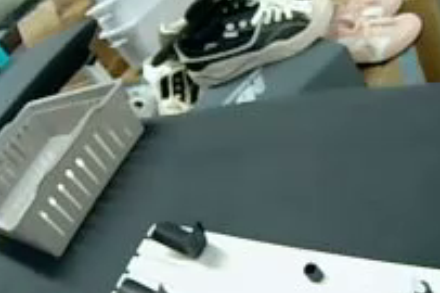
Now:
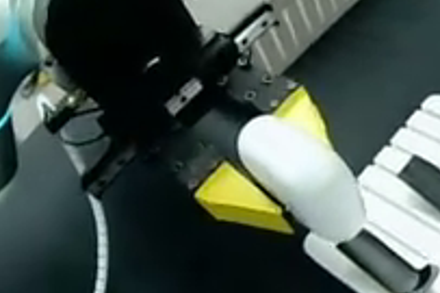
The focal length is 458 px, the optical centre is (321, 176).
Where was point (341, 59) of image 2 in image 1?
[109, 210]
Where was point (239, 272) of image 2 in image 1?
out of view
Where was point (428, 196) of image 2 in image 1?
out of view
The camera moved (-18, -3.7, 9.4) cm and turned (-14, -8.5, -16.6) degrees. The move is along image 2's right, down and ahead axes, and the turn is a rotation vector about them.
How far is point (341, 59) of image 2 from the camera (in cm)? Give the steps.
Same point in image 1: (109, 210)
Lens distortion: too large to triangulate
Estimated depth ≈ 42.7 cm
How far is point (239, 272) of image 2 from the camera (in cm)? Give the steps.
Same point in image 1: out of view, so can't triangulate
Estimated depth ≈ 32.5 cm
